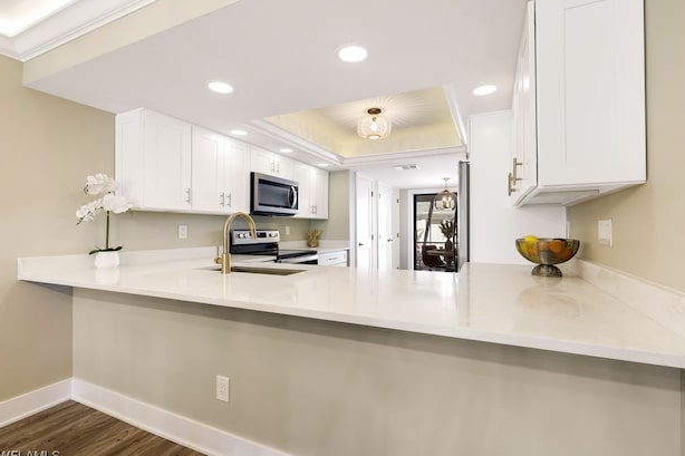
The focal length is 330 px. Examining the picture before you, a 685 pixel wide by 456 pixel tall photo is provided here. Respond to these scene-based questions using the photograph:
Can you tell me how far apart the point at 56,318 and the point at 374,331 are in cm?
234

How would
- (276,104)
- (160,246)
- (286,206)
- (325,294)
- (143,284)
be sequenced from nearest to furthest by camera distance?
(325,294), (143,284), (276,104), (160,246), (286,206)

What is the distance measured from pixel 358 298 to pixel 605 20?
4.11 ft

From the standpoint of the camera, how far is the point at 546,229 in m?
2.41

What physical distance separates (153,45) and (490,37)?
166 cm

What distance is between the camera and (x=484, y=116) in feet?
8.57

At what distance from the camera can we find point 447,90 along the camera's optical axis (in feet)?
7.16

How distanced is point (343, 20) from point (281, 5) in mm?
272

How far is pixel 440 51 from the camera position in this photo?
5.63ft

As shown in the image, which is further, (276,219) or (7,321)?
(276,219)

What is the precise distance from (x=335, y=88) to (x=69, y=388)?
2770 mm

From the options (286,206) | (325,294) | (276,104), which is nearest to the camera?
(325,294)

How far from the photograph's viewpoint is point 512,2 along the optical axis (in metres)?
1.34

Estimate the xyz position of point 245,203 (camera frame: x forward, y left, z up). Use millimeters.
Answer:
(3467, 1005, 255)

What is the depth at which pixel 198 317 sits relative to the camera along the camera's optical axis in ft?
5.88

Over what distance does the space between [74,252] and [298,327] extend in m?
1.91

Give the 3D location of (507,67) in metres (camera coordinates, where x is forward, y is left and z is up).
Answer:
(1.85, -0.92, 0.89)

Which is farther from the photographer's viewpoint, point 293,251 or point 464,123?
point 293,251

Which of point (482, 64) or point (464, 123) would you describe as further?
point (464, 123)

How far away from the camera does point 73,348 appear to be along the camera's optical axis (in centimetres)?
239

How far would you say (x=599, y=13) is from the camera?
1.10 m

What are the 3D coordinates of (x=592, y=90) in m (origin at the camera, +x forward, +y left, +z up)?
(1.12, -0.84, 0.46)

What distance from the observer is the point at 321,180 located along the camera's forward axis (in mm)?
4928
